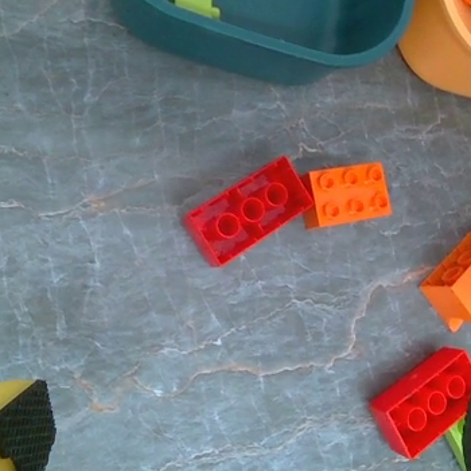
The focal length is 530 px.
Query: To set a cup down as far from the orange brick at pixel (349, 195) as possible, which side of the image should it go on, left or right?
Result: left
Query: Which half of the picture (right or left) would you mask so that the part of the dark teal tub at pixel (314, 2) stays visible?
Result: left
